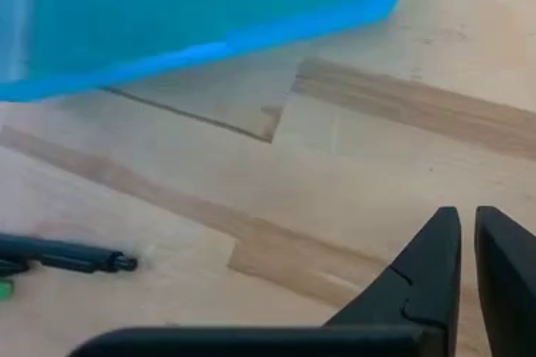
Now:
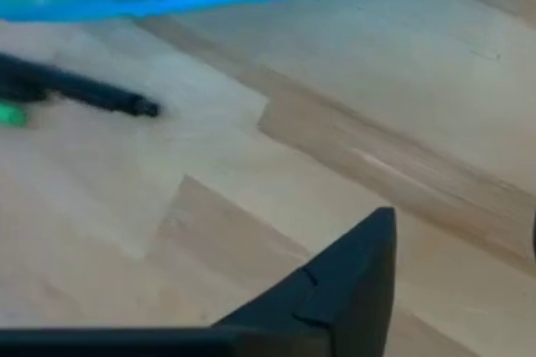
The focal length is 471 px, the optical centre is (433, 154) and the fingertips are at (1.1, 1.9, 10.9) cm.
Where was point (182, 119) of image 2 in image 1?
[158, 268]
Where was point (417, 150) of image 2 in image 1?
[374, 264]
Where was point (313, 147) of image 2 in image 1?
[282, 277]
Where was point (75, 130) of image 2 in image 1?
[57, 295]
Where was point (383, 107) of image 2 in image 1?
[339, 229]
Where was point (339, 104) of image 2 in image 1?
[301, 234]
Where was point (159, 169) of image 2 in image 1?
[139, 319]
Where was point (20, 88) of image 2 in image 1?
[6, 262]
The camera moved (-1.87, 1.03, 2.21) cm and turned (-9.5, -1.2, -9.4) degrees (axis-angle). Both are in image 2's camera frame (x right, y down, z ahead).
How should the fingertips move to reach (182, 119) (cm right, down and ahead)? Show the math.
Match in image 1: (158, 268)
Lens distortion: small, but the parallax is too slight for a reliable depth
Depth ≈ 19.5 cm
Right of the camera = (x − centre x) × depth / focal length = (182 − 433) × 19.5 / 471 = -10.4 cm
Down from the camera = (y − centre y) × depth / focal length = (119 − 154) × 19.5 / 471 = -1.4 cm
From the fingertips = (right, down, depth) − fingertips = (-10.4, -1.4, 19.5) − (1.1, 1.9, 10.9) = (-11.5, -3.3, 8.6) cm
Would closing now pinch that exact spot? no
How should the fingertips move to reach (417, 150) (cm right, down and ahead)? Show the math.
Match in image 1: (374, 264)
Lens distortion: small
Corrected for the turn = (374, 264) rotated by (9.5, 1.2, 9.4) degrees = (375, 174)
Parallax in x = 375 − 417 = -42 px
Pixels from centre = 375 − 433 = -58 px
Depth = (focal length × move right − pixels from centre × move ahead) / parallax = (471 × (-1.87) − (-58) × 2.21) / (-42) = (-880.77 − (-128.18)) / (-42) = -752.59 / (-42) = 17.9 cm
Right of the camera = (x − centre x) × depth / focal length = (417 − 433) × 17.9 / 471 = -0.6 cm
Down from the camera = (y − centre y) × depth / focal length = (150 − 154) × 17.9 / 471 = -0.2 cm
From the fingertips = (right, down, depth) − fingertips = (-0.6, -0.2, 17.9) − (1.1, 1.9, 10.9) = (-1.7, -2.1, 7.0) cm
Would closing now pinch that exact spot? no
